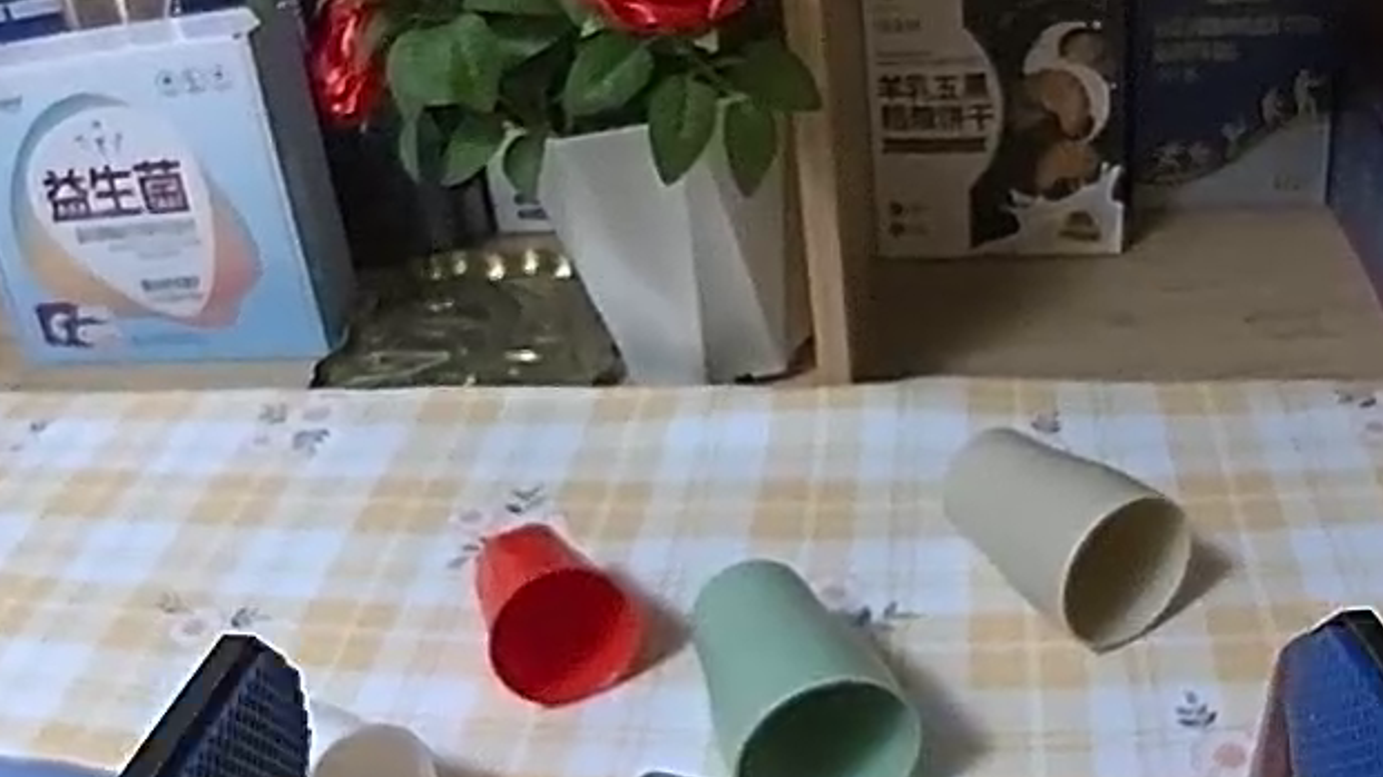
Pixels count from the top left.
Which side of centre would the beige cup at <1099, 548> appear on in a copy of this photo wrongly mirrored left-to-right once, right or left?
left
If the beige cup at <1099, 548> were stacked directly on top of the green cup at <778, 689>, which way would the beige cup at <1099, 548> have to shift sideways in the image: right or left?
left
If I want to set a napkin beside the red cup at <566, 628> on the side away from the green cup at <778, 689>, which side of the red cup at <566, 628> is that in the image, left or right?
left
